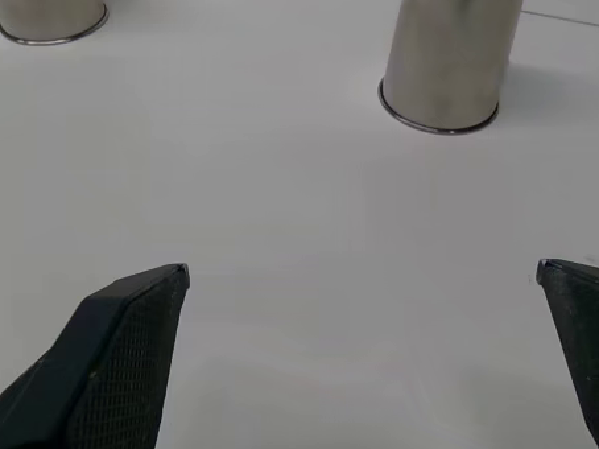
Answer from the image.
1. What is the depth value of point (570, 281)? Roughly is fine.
About 4 in.
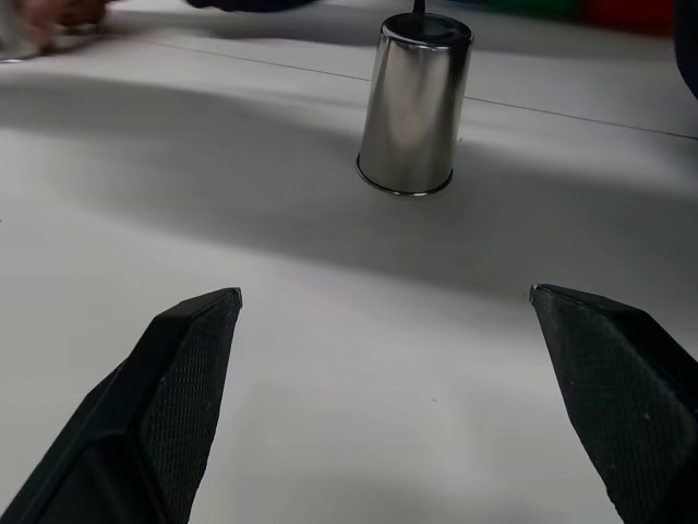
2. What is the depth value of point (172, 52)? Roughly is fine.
About 14 in.
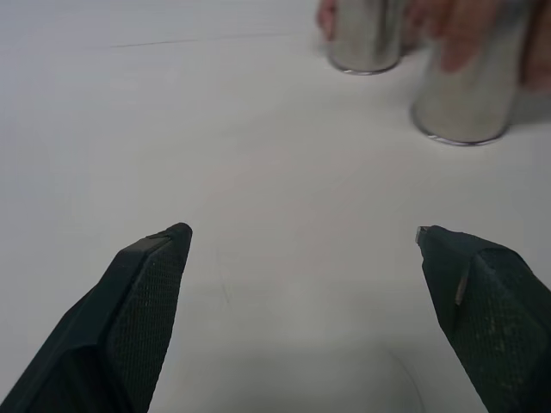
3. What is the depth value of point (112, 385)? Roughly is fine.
About 2 in.
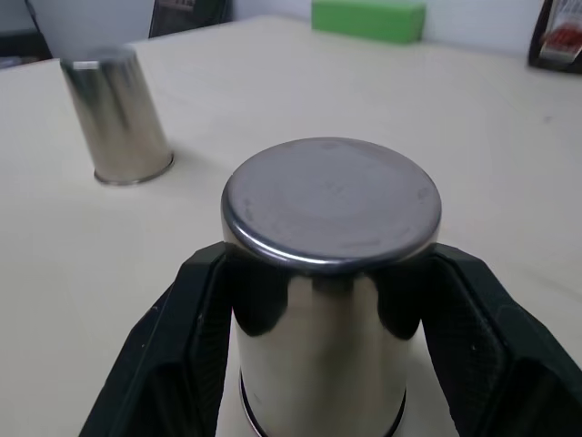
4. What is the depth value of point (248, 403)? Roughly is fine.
About 4 in.
